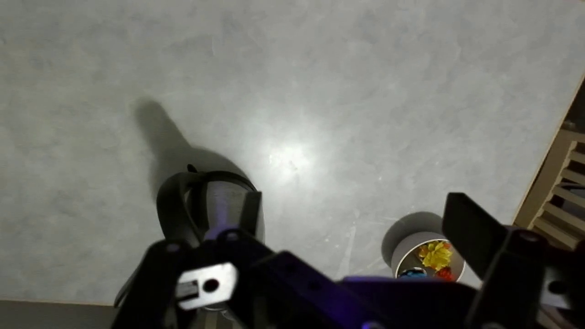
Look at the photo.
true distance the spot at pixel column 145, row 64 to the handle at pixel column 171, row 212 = 261 mm.
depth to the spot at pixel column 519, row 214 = 1047 mm.
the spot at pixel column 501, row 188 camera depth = 718 mm.
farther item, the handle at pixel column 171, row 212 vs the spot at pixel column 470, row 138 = The spot at pixel column 470, row 138.
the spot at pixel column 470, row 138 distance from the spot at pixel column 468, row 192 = 122 mm.
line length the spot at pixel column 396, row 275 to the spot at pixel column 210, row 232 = 411 mm.
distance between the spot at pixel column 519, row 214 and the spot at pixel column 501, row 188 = 434 mm.
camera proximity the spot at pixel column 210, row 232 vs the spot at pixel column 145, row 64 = The spot at pixel column 210, row 232.
